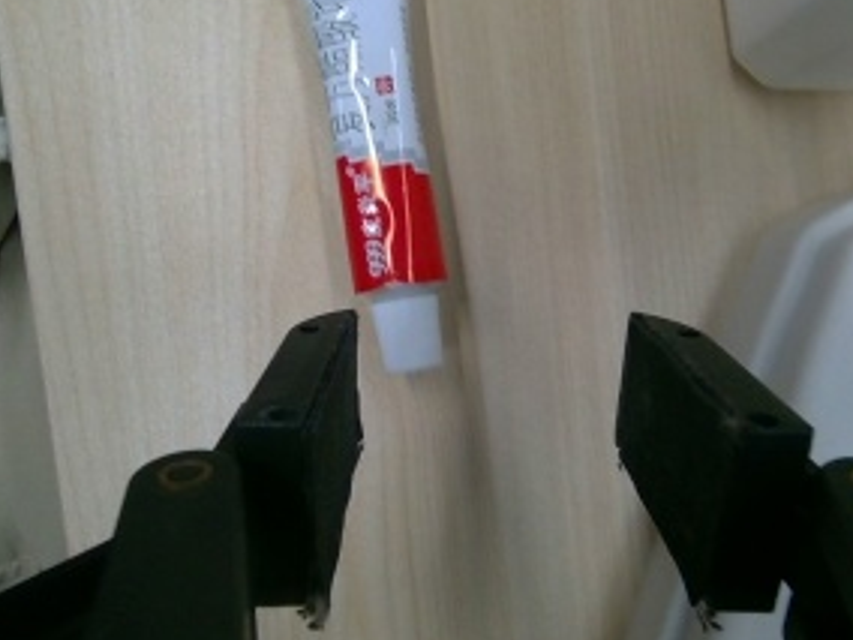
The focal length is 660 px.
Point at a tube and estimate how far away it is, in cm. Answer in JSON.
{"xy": [370, 163], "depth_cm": 13.8}
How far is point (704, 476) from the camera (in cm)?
7.4
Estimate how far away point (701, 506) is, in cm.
7.5
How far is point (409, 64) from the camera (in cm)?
14.2
